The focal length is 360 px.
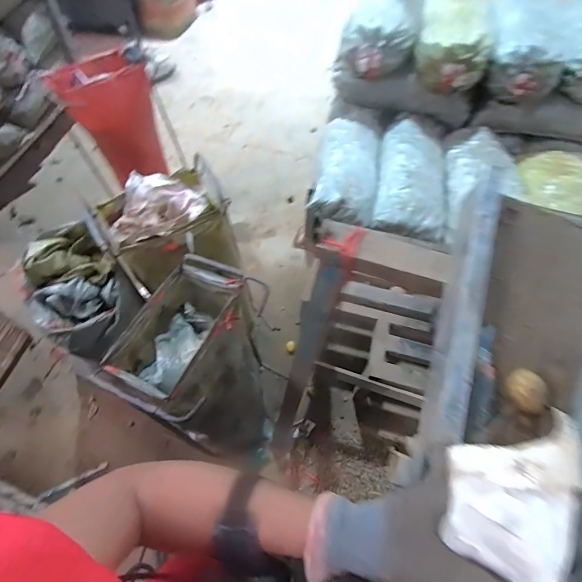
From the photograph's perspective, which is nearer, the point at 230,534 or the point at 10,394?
the point at 230,534

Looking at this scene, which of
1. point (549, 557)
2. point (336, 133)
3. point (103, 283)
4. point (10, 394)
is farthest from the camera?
point (336, 133)

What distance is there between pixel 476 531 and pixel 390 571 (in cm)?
6.6

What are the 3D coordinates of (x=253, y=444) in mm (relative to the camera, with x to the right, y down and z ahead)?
(-127, 517, 1200)

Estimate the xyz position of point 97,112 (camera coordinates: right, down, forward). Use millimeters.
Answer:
(-695, -641, 1275)

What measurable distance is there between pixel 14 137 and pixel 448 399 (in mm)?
2119

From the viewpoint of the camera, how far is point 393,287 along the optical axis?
1.264m

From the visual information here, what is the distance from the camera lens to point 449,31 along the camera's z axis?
1.394 meters

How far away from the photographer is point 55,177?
1.836 meters

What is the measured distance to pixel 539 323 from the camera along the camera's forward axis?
48.6 centimetres

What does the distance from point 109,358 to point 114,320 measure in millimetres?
209

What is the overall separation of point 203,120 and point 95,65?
81.5cm

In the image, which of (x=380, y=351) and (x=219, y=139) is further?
(x=219, y=139)

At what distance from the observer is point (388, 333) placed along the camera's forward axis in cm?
115.2

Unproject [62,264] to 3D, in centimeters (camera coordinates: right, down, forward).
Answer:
(-56.3, -6.6, 87.8)

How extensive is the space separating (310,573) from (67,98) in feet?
4.891

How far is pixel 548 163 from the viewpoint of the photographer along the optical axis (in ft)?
4.961

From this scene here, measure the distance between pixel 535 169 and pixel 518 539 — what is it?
1704 millimetres

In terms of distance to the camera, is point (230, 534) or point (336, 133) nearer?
point (230, 534)

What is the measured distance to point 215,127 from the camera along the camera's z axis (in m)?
2.048

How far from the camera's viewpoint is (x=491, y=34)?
137.5 centimetres

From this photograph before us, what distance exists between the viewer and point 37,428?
4.140ft

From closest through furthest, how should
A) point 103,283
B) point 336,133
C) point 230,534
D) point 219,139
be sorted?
point 230,534 → point 103,283 → point 336,133 → point 219,139
